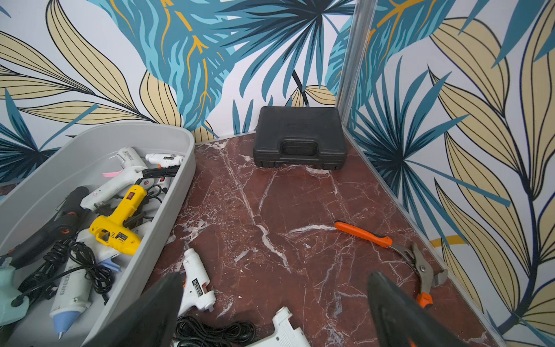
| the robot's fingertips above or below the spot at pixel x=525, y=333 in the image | above |
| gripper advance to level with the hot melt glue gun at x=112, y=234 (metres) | 0.21 |
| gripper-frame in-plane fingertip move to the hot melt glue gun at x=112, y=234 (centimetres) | left: 30, down: 17 |
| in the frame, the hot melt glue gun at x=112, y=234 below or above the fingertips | above |
